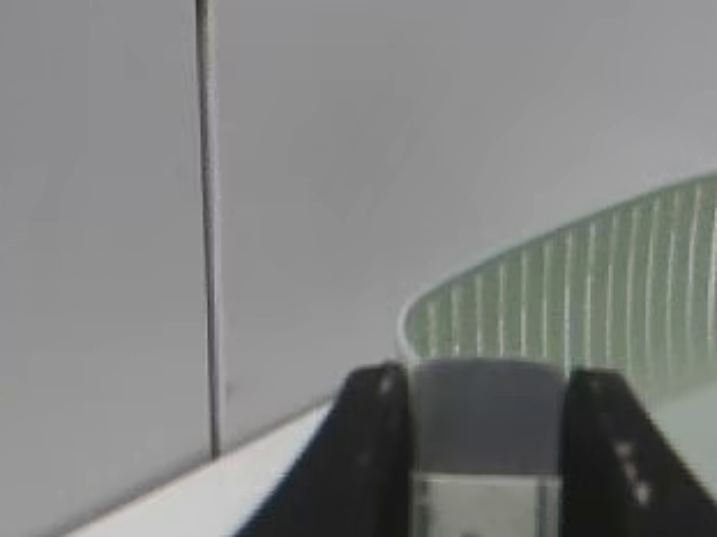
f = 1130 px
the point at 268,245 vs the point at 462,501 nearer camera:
the point at 462,501
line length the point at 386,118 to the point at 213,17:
9.0cm
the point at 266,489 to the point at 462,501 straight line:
31.0cm
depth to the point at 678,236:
42.4cm
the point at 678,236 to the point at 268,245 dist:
15.5cm
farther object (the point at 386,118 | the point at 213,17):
the point at 386,118
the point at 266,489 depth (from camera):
40.8cm
